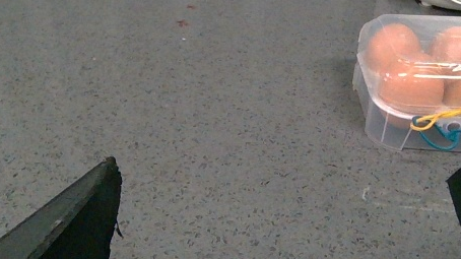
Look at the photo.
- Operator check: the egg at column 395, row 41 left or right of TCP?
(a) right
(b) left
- a
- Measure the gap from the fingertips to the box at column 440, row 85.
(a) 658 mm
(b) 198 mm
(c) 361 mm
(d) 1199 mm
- b
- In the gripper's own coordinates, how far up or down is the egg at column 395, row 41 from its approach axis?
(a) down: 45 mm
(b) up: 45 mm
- a
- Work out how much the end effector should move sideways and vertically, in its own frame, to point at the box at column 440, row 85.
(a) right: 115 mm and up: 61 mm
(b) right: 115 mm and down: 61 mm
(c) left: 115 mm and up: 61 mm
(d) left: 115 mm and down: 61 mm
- b
